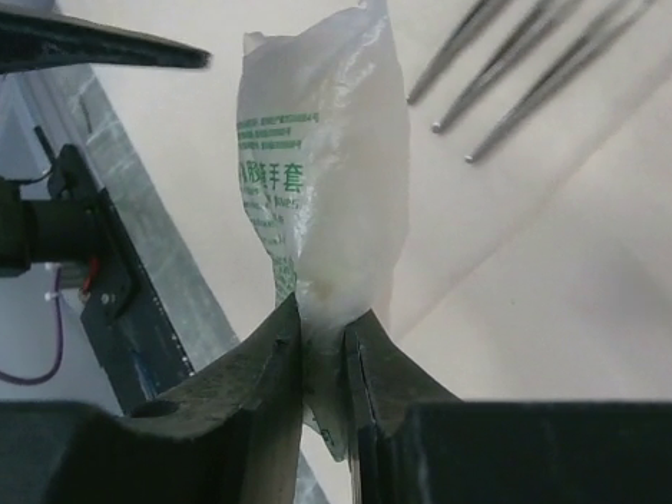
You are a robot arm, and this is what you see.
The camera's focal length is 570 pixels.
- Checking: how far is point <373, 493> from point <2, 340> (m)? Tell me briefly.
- Point <2, 340> lies at a distance from point <373, 493> of about 0.84 m.
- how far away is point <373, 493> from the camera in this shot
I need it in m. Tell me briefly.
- The range from the camera to point <373, 493> is 0.05 m.
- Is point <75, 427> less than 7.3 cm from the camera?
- Yes.
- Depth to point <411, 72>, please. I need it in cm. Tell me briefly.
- From the lens, point <411, 72> is about 33 cm away.
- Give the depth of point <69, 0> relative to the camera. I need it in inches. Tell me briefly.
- Point <69, 0> appears at a camera distance of 24 in.
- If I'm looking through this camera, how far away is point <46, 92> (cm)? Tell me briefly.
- Relative to the camera, point <46, 92> sits at a depth of 65 cm.
